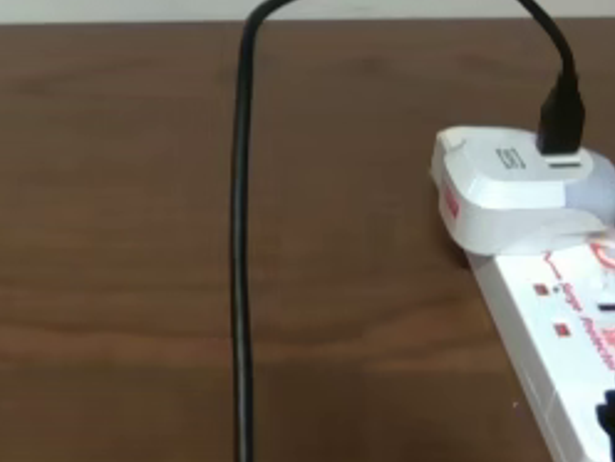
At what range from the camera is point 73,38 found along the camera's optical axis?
1.865ft

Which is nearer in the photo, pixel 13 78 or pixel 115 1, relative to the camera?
pixel 13 78

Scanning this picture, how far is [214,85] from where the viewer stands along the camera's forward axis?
51.8cm

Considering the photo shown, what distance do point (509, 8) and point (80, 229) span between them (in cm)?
39.3

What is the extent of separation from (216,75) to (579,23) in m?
0.282

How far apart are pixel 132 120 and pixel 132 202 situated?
0.085 m

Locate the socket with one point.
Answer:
(588, 334)

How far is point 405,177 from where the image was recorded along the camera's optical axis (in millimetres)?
441

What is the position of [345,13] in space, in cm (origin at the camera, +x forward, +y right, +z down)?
(61.5, 2.9, -16.7)

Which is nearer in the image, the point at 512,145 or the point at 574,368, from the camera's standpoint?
the point at 574,368

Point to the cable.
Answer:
[244, 199]

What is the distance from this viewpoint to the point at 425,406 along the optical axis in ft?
1.050

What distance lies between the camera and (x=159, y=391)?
316 millimetres

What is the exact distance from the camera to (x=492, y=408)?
32.1 cm

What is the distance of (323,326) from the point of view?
0.350m

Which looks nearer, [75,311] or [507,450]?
[507,450]

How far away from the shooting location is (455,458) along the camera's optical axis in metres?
0.302

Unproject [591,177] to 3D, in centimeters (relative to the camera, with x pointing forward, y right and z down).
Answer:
(34.9, 11.5, -2.3)

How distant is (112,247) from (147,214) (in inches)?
1.16
